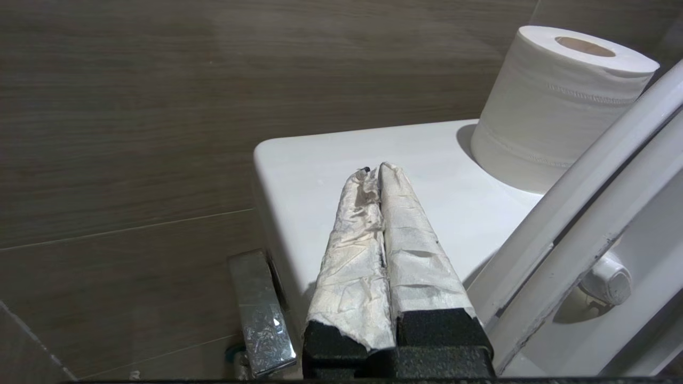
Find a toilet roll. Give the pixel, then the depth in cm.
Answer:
(554, 101), 24.1 cm

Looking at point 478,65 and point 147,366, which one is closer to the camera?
point 478,65

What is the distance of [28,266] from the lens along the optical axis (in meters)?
0.392

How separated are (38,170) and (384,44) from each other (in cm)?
38.3

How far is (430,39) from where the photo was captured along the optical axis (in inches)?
16.43

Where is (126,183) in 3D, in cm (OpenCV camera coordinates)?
(-23.9, -1.4, 37.6)

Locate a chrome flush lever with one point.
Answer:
(261, 314)

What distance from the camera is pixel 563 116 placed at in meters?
0.244

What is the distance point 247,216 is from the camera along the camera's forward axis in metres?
0.472

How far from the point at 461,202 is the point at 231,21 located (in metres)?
0.265

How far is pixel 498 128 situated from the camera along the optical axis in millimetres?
285

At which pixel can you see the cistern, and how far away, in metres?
(331,159), 0.288 metres

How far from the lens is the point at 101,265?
0.431 m

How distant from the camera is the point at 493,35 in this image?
1.469 feet

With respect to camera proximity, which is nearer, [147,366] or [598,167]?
[598,167]

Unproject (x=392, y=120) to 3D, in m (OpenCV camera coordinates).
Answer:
(0.068, -0.103, 0.466)

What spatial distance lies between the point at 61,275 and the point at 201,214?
0.182 m

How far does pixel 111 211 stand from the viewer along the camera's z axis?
38.9cm

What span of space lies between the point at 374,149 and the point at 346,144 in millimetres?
26

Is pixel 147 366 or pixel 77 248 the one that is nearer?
pixel 77 248
